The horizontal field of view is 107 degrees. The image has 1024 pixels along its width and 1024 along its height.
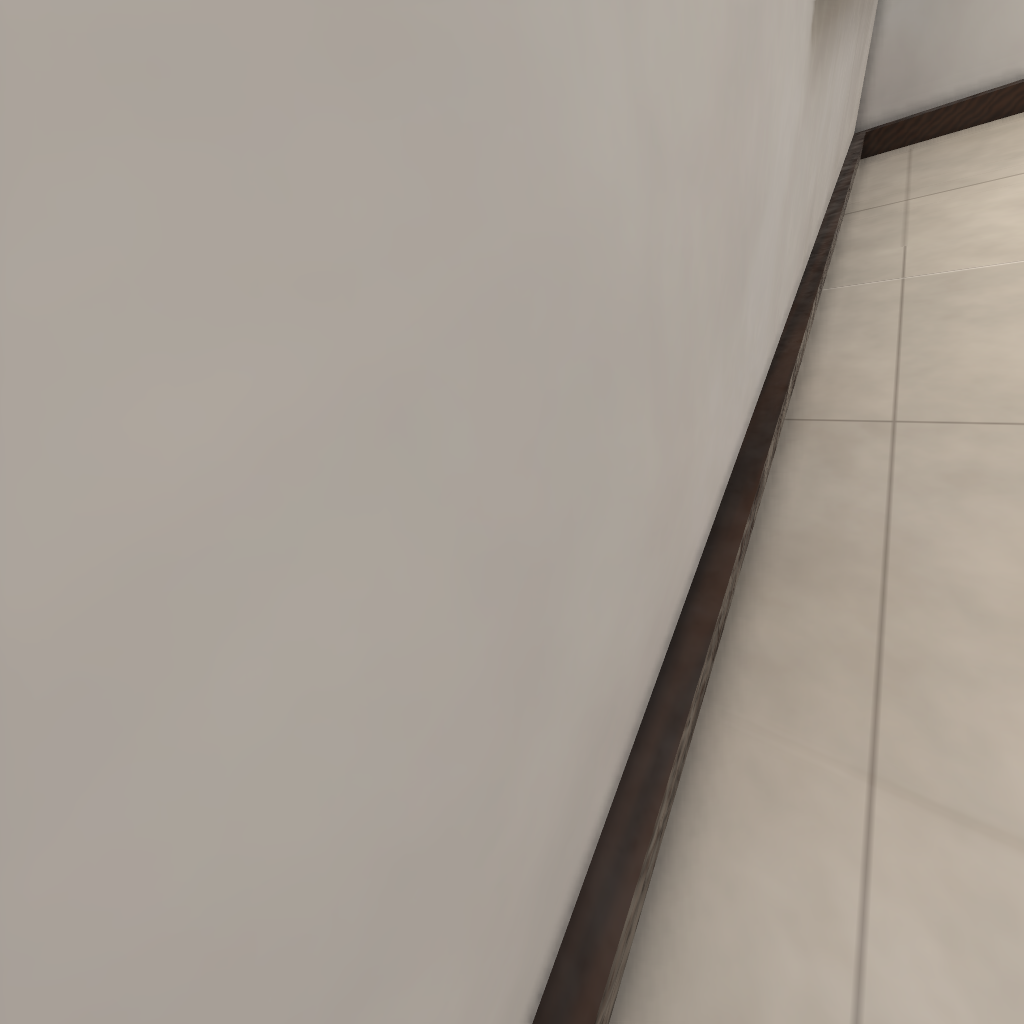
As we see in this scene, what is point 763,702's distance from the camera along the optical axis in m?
0.456

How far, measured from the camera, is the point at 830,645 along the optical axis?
472 mm

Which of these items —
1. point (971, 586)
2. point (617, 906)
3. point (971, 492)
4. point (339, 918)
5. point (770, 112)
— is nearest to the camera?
point (339, 918)

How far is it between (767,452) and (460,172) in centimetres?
64.7

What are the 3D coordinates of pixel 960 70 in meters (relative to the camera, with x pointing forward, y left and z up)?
(1.418, -1.685, 1.659)

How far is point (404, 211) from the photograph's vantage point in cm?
10.0

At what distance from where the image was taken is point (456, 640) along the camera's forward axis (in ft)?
0.480

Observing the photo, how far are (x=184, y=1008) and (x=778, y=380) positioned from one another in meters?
0.926

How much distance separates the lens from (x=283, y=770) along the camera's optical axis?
0.100 meters

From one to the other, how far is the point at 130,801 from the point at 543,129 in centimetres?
22.4

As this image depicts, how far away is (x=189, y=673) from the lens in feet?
0.263

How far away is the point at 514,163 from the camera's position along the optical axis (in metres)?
0.128

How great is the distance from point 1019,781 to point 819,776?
0.512 ft

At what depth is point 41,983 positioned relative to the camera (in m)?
0.070

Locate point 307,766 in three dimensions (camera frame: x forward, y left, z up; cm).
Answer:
(10.6, 5.7, -7.1)

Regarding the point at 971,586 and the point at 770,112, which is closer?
the point at 770,112

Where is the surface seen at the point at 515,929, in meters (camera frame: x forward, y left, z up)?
(0.238, -0.002, -0.264)

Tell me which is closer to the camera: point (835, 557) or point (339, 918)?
point (339, 918)

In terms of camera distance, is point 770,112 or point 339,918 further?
point 770,112

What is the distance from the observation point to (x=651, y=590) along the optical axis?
352 millimetres

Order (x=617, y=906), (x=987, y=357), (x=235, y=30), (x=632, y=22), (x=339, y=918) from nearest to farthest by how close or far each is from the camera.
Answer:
(x=235, y=30)
(x=339, y=918)
(x=632, y=22)
(x=617, y=906)
(x=987, y=357)

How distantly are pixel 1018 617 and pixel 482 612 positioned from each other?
0.650m

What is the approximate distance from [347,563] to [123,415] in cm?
5.4
